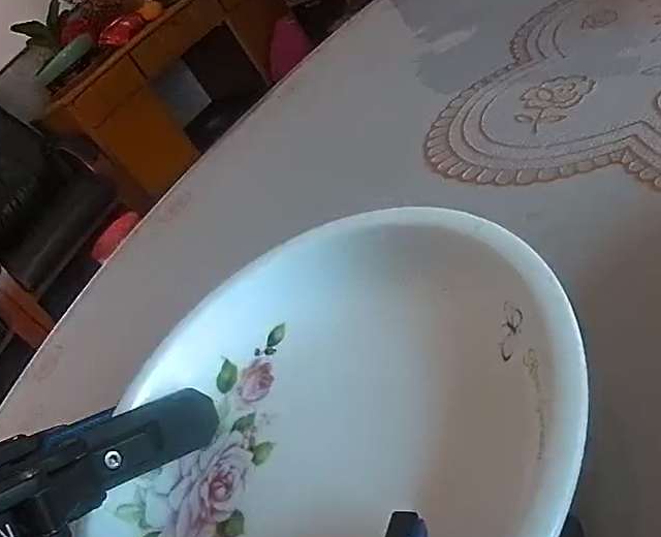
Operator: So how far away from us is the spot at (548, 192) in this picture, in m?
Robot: 0.205 m
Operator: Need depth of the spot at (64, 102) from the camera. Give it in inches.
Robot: 95.0 in
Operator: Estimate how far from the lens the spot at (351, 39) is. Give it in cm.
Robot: 46.4 cm
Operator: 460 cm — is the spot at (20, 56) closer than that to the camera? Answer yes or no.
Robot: yes
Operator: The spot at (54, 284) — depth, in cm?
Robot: 244.2 cm
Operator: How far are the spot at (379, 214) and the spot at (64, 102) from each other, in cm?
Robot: 258.9 cm
